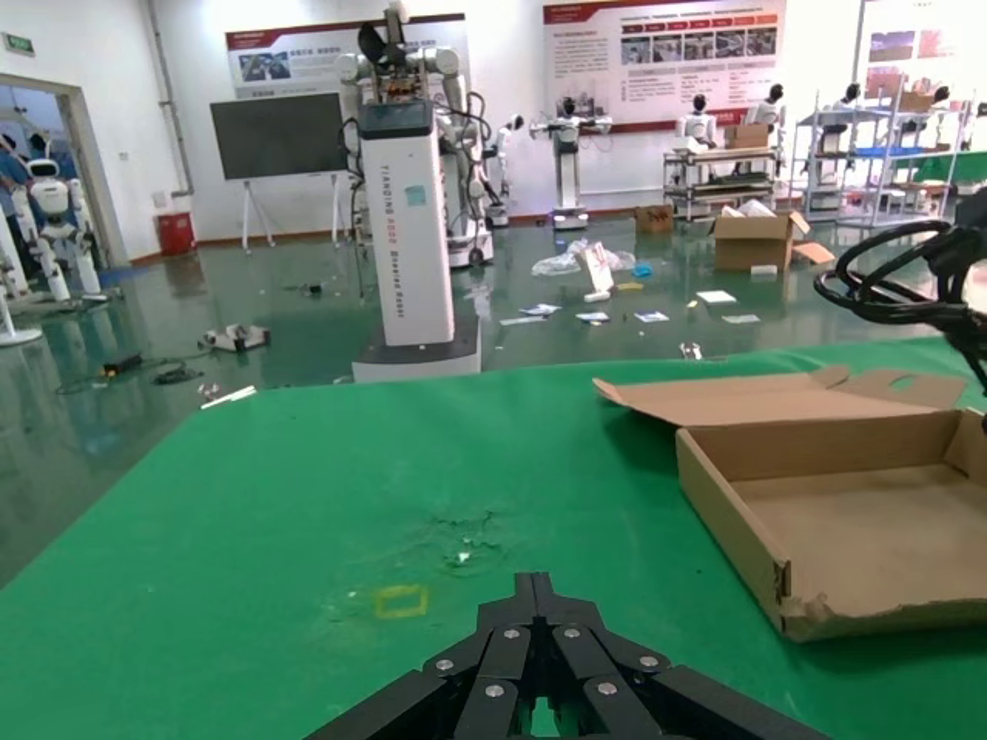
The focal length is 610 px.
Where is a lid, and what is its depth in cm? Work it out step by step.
Location: (824, 393)
Edge pixels: (620, 404), (965, 385)
Span in pixels = sqrt((965 - 620)^2 + (404 - 385)^2) = 346 px
Physical span ≈ 33.2 cm
Depth = focal length * physical span / span in pixels = 610 * 33.2 / 346 = 58.5 cm
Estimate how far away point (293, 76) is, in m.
5.84
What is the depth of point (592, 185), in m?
6.23
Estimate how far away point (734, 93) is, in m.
5.91
